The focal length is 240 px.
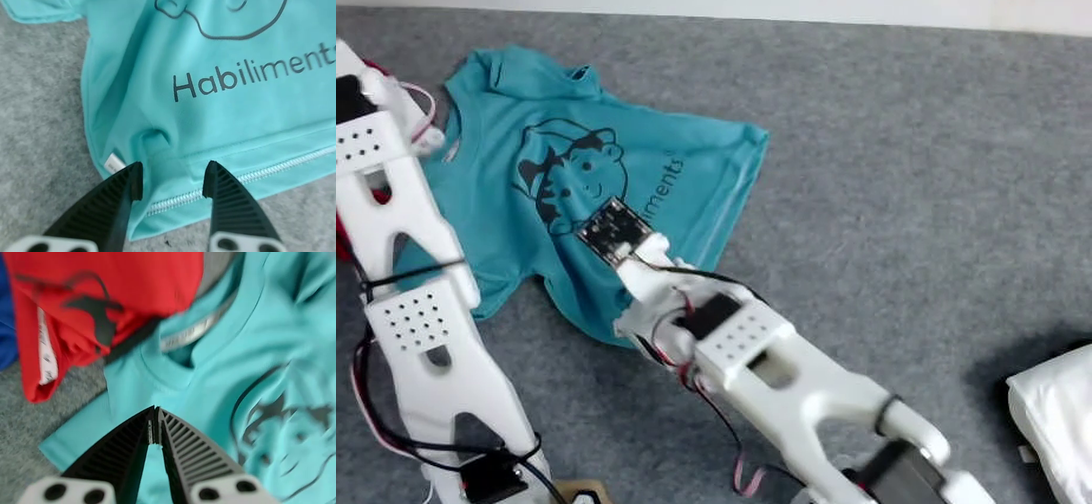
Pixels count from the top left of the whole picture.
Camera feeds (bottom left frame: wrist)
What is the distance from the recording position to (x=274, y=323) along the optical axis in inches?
7.64

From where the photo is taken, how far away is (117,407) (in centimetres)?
19.1

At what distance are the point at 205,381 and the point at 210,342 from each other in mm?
34

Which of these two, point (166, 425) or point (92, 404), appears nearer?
point (166, 425)

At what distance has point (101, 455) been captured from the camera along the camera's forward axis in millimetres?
91

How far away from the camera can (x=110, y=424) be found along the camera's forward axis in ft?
0.65

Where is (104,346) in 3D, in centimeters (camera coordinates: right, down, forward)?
(-4.1, -2.0, 16.5)

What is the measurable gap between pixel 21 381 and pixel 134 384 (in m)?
0.09

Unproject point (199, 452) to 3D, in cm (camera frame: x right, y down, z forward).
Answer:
(1.4, 3.0, 9.3)

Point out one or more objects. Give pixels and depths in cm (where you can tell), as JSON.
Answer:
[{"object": "teal shirt", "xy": [273, 330], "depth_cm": 19.5}, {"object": "folded red shirt", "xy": [105, 288]}, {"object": "blue cloth", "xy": [6, 315]}]

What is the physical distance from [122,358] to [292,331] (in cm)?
14.0

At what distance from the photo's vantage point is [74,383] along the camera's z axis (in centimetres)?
19.1

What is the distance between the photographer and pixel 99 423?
197 millimetres

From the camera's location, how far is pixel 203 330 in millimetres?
188

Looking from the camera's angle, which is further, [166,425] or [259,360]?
[259,360]

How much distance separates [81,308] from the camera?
0.15 meters

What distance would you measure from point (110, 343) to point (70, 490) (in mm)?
110
